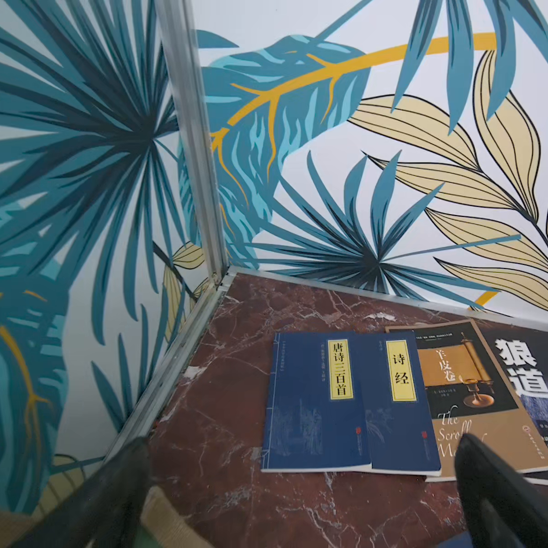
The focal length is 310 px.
**Question:** To put the blue book at pixel [402, 444] where the navy book at pixel [313, 427] is, should it go right or left in the photo?
**Answer:** left

**Question:** Is the blue book at pixel [402, 444] narrow enough relative to a 4 centimetres gripper opening? Yes or no?
**Answer:** no

**Question:** Compared with 7 centimetres, is the navy book at pixel [313, 427] wider? Yes or no?
**Answer:** yes

